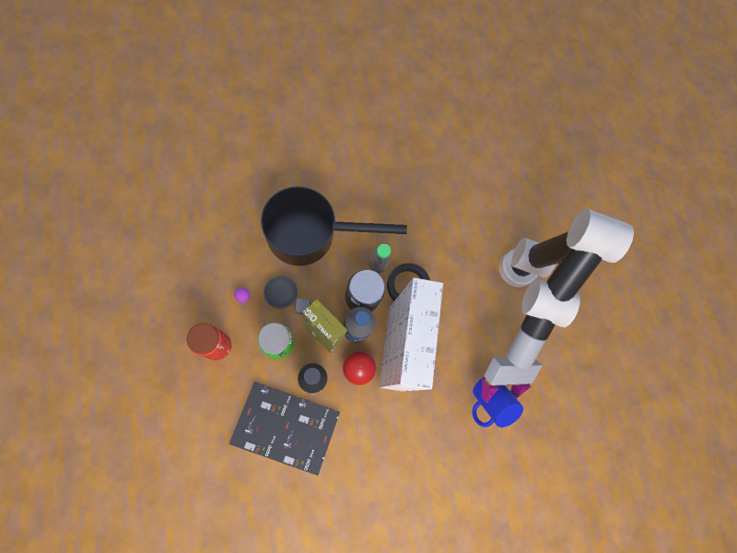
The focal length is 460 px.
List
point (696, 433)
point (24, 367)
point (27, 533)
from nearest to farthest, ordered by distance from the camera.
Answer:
1. point (27, 533)
2. point (24, 367)
3. point (696, 433)

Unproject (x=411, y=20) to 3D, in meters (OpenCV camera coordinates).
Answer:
(0.126, -0.754, 1.349)

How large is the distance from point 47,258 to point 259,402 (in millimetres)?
599

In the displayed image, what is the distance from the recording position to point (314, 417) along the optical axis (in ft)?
3.363

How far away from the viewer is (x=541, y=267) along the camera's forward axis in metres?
1.049

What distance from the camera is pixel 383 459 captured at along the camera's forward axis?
1030mm

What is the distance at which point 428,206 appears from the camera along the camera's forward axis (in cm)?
120.1

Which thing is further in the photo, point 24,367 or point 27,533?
point 24,367

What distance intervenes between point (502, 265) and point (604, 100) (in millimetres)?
642

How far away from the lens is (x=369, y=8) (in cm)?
134.4

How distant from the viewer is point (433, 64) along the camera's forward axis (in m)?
1.317

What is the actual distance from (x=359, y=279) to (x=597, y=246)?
0.476m

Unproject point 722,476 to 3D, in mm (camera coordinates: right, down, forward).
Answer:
(855, 484, 1103)

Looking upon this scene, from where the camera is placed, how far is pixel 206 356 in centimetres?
93.9

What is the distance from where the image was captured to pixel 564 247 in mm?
880

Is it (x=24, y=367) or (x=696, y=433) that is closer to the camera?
(x=24, y=367)

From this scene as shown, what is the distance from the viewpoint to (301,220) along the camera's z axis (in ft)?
3.771

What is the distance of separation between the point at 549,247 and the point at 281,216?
2.075 feet

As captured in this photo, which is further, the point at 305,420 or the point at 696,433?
the point at 696,433

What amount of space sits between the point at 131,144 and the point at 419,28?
870mm

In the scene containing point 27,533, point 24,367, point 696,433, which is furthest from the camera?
point 696,433

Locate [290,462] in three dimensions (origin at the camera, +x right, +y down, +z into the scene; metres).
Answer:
(-0.170, 0.405, 0.996)

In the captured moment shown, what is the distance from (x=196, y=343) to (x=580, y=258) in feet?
2.436
